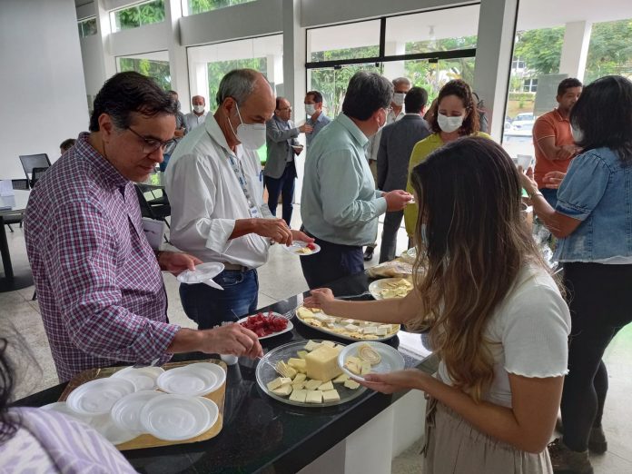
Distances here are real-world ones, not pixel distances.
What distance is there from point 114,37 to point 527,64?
975 cm

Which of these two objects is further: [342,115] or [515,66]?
[515,66]

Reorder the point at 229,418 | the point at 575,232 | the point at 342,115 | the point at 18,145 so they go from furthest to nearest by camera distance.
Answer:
the point at 18,145 > the point at 342,115 > the point at 575,232 > the point at 229,418

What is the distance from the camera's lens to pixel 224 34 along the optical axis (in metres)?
7.68

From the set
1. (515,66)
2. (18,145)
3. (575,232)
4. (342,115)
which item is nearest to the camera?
(575,232)

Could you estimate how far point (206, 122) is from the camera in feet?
5.72

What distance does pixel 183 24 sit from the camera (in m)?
8.42

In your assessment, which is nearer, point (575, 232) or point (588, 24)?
point (575, 232)

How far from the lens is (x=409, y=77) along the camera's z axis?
5.62 metres

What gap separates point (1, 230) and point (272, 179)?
2984 mm

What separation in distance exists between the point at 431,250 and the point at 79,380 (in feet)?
3.14

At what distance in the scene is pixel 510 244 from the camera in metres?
0.90

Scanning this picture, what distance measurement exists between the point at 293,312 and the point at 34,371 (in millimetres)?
1125

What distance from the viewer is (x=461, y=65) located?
4.98 metres

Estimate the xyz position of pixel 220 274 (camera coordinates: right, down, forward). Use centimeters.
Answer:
(-39, 15, 172)

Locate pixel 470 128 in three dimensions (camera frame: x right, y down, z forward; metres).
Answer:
(0.96, -0.68, 2.63)

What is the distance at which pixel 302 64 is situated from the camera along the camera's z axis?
22.2ft

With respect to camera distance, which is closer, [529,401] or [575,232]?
[529,401]

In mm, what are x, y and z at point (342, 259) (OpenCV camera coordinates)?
(134, 111, 2113)

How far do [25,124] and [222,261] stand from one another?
710 centimetres

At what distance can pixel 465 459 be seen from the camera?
104cm

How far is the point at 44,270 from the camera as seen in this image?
3.62ft

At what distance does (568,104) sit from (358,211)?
2.56 m
